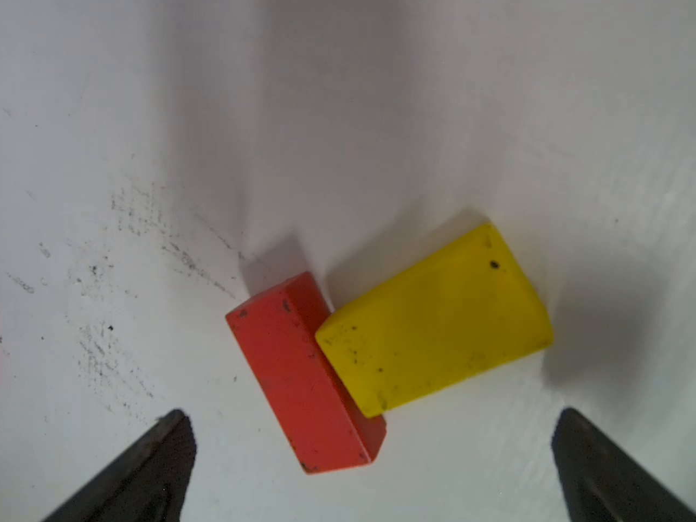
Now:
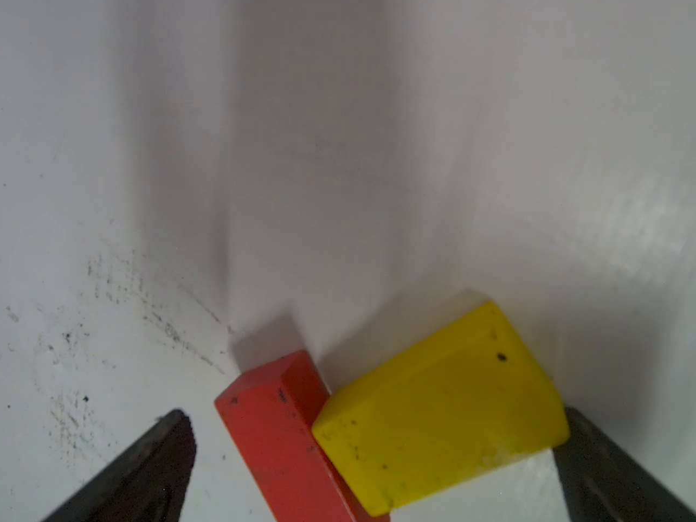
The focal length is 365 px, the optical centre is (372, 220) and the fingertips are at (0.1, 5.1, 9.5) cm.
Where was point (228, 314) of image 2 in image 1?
[239, 240]
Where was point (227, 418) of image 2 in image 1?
[237, 331]
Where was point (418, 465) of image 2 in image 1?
[412, 369]
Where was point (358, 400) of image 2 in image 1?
[358, 307]
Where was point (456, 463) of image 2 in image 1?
[446, 367]
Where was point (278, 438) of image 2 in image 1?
[283, 348]
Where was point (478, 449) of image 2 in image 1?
[468, 354]
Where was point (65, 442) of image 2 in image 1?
[92, 370]
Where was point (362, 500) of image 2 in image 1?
[359, 402]
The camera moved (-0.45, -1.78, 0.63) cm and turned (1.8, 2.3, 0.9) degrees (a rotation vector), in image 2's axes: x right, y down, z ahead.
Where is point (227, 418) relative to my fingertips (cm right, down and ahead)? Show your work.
Same point in image 1: (237, 331)
Lens distortion: small
Corrected for the turn = (237, 331) rotated by (-1.8, -2.3, -0.9) degrees = (220, 348)
Shift in y = 348 - 418 = -70 px
Pixels from centre = 348 - 220 = 128 px
Depth = (focal length * move down - pixels from centre * move ahead) / shift = (365 * (-1.78) - 128 * 0.63) / (-70) = (-649.7 - 80.64) / (-70) = -730.34 / (-70) = 10.4 cm
Right of the camera ≈ -4.1 cm
Down from the camera ≈ 5.3 cm
Offset = (right, down, depth) - fingertips = (-4.1, 5.3, 10.4) - (0.1, 5.1, 9.5) = (-4.2, 0.2, 0.9) cm
Would the fingertips close on that exact spot? maybe
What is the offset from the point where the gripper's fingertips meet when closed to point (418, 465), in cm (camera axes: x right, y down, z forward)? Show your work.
Same point in image 1: (412, 369)
Lens distortion: small
Corrected for the turn = (412, 369) rotated by (-1.8, -2.3, -0.9) degrees = (400, 381)
Shift in y = 381 - 465 = -84 px
Pixels from centre = 381 - 220 = 161 px
Depth = (focal length * move down - pixels from centre * move ahead) / shift = (365 * (-1.78) - 161 * 0.63) / (-84) = (-649.7 - 101.43) / (-84) = -751.13 / (-84) = 8.9 cm
Right of the camera ≈ 1.1 cm
Down from the camera ≈ 5.6 cm
Offset = (right, down, depth) - fingertips = (1.1, 5.6, 8.9) - (0.1, 5.1, 9.5) = (1.0, 0.5, -0.6) cm
Would the fingertips close on that exact spot? yes
